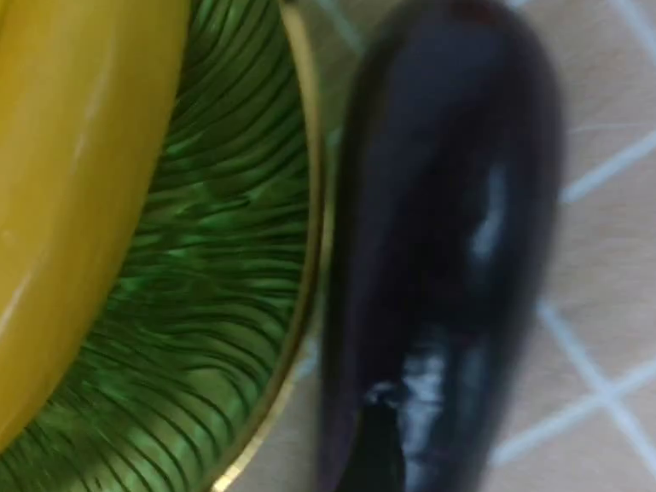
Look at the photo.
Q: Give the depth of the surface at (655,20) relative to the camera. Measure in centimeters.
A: approx. 17cm
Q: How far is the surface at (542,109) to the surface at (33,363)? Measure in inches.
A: approx. 4in
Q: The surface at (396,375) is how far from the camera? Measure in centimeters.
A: approx. 15cm
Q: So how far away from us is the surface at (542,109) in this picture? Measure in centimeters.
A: approx. 14cm
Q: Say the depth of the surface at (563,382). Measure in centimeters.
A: approx. 18cm
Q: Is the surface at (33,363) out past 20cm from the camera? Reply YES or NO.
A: NO
